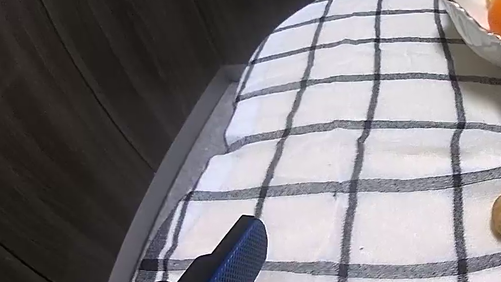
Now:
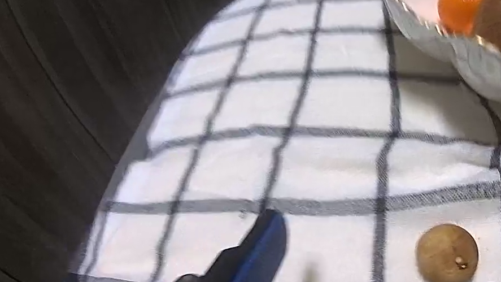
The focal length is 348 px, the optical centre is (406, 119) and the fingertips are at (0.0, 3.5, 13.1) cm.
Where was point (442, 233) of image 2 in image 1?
out of view
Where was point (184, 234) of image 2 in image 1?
[277, 215]
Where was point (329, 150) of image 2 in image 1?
[406, 139]
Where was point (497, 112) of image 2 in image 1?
out of view
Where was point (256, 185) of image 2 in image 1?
[343, 169]
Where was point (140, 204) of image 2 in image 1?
[225, 191]
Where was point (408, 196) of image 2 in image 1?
[479, 172]
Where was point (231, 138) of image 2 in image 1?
[313, 132]
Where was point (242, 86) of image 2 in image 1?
[316, 87]
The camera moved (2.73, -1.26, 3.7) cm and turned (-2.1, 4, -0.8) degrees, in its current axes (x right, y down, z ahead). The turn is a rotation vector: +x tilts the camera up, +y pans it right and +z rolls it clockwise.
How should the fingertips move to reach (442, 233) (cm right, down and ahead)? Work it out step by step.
In image 1: out of view, so can't triangulate
Depth by eye ≈ 13.4 cm
Right of the camera ≈ 1.4 cm
Down from the camera ≈ 4.6 cm
Offset = (right, down, depth) - fingertips = (1.4, 4.6, 13.4) - (0.0, 3.5, 13.1) = (1.4, 1.1, 0.3) cm
Between the fingers? maybe
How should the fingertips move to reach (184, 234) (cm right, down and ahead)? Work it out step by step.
In image 1: (277, 215)
Lens distortion: too large to triangulate
Depth by eye ≈ 15.2 cm
Right of the camera ≈ -12.0 cm
Down from the camera ≈ 6.2 cm
Offset = (right, down, depth) - fingertips = (-12.0, 6.2, 15.2) - (0.0, 3.5, 13.1) = (-12.0, 2.7, 2.1) cm
Between the fingers? no
